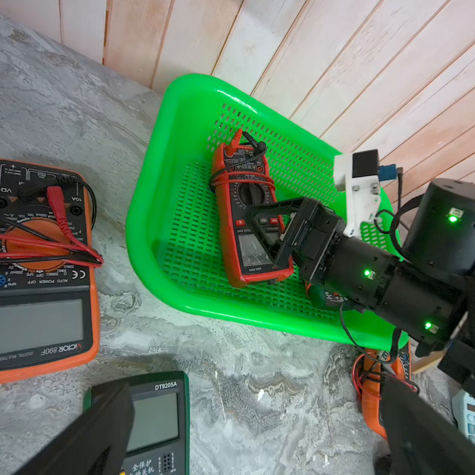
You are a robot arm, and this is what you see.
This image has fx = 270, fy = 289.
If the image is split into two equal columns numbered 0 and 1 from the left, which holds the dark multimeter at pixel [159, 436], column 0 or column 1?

column 0

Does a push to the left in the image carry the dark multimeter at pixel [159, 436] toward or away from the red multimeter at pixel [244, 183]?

away from

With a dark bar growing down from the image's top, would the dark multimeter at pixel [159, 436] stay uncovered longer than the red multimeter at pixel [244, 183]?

yes

